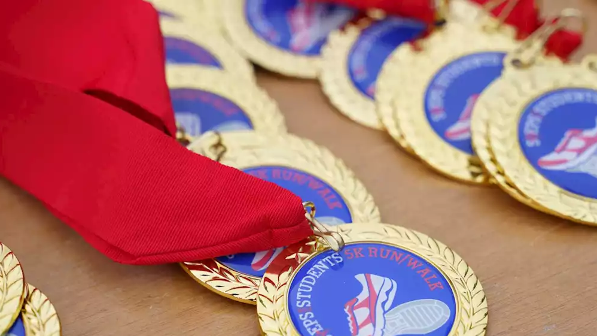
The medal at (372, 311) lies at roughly 37.2 centimeters from the camera.
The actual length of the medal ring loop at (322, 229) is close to 1.9 centimeters.
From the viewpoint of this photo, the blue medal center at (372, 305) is 37.3 centimeters away.
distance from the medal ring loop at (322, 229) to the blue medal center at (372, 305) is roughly 3.3 centimeters
